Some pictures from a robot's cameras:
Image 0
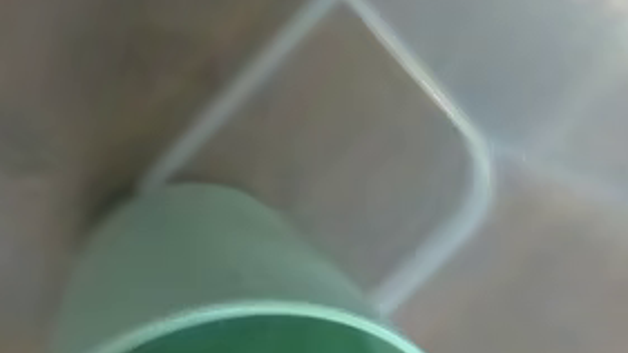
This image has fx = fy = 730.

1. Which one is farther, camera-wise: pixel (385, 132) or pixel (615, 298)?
pixel (615, 298)
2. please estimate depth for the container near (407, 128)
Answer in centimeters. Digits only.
19.6
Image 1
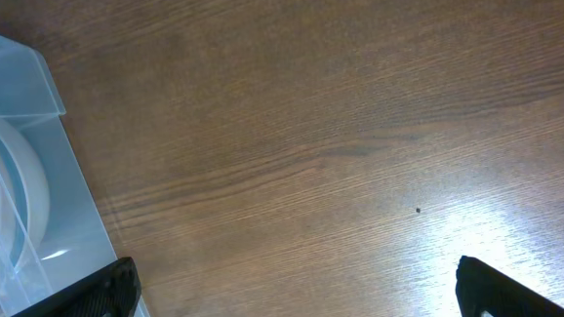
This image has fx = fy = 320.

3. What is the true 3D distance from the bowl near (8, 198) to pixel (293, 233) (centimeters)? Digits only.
23.9
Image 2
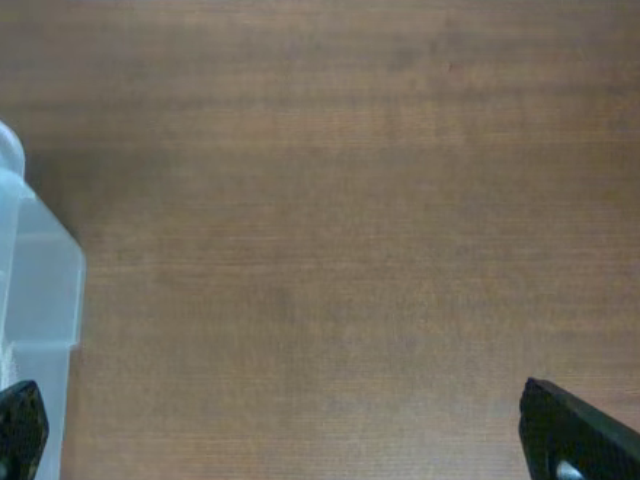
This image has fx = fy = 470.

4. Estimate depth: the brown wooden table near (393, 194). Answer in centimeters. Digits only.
34.9
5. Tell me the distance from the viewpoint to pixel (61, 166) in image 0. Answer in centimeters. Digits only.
17.4
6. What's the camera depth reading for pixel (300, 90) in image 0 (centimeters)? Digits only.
18.5
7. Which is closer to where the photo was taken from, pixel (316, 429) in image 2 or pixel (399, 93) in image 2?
pixel (316, 429) in image 2
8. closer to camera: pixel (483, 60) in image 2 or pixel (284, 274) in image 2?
pixel (284, 274) in image 2
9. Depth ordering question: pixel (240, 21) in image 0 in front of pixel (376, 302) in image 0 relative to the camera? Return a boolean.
true
